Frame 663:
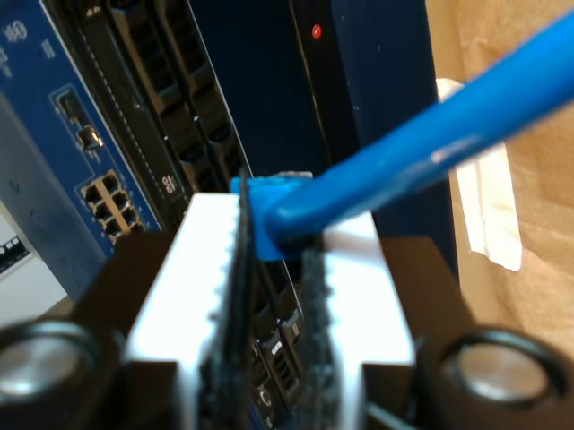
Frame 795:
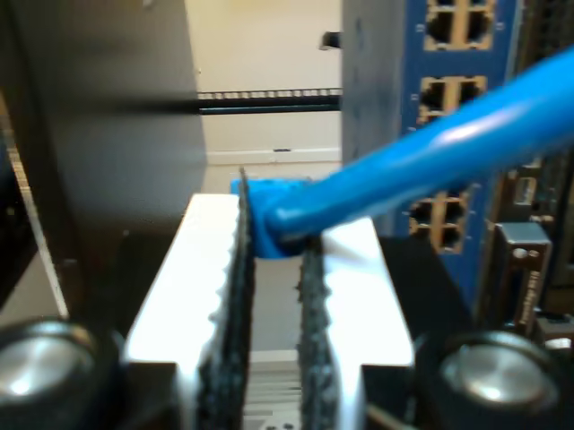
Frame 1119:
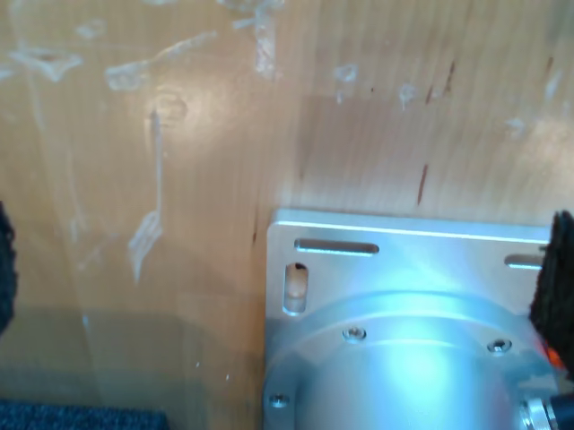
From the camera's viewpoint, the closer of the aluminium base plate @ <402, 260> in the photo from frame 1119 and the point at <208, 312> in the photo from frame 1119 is the aluminium base plate @ <402, 260> in the photo from frame 1119.
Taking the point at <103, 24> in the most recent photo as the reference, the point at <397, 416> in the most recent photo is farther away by 2.8 cm.
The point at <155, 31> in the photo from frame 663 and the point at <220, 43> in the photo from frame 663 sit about 7.3 cm from each other.
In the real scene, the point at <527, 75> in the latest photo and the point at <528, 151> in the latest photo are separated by 2.8 cm, point to point.
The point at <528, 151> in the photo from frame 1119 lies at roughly 18.6 cm from the camera.
